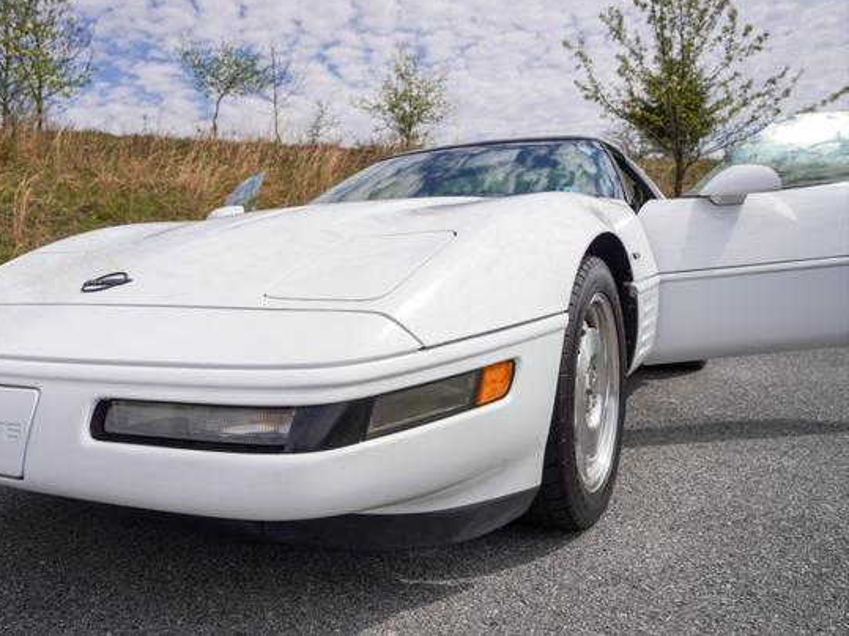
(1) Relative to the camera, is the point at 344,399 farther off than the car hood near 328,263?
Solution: Nope
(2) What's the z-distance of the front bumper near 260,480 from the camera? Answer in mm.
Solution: About 1769 millimetres
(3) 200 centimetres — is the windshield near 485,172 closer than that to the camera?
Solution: Nope
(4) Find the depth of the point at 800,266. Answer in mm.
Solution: About 3236 millimetres
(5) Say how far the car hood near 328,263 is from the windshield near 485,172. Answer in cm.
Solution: About 130.3 centimetres
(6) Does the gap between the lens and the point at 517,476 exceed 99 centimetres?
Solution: Yep
